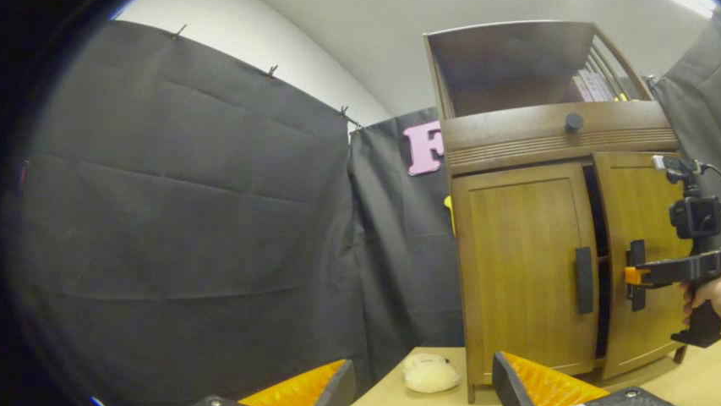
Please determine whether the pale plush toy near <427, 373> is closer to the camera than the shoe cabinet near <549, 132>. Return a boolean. False
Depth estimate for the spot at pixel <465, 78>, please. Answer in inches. 39.1
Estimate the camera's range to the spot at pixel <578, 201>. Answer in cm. 44.4
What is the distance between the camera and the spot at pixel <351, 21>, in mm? 2161
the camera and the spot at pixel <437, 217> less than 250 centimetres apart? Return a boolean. True
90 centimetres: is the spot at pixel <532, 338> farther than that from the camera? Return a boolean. False
